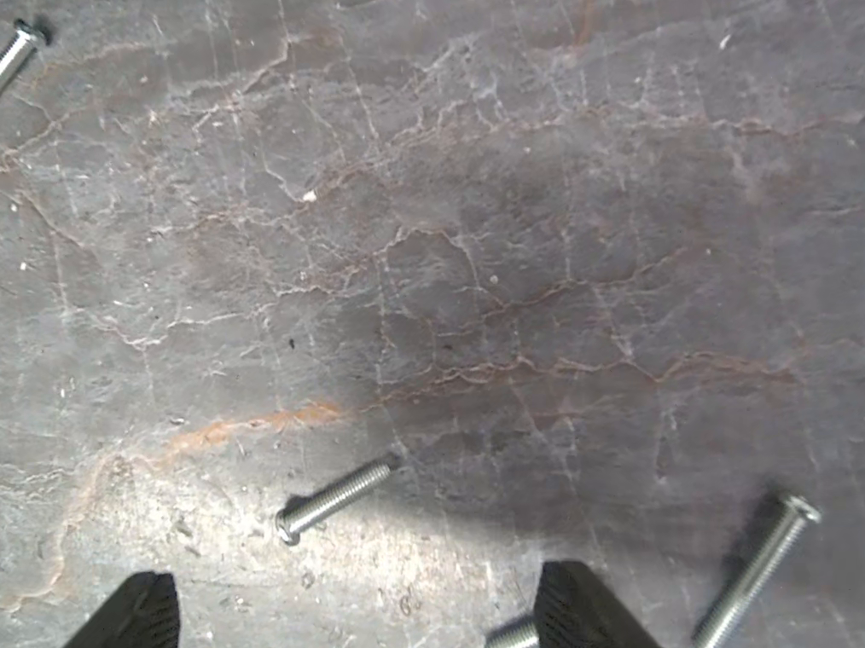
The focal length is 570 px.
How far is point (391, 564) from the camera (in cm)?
15.5
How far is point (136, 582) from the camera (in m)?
0.087
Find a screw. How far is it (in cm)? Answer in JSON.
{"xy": [735, 601], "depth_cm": 13.9}
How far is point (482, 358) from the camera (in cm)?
15.1
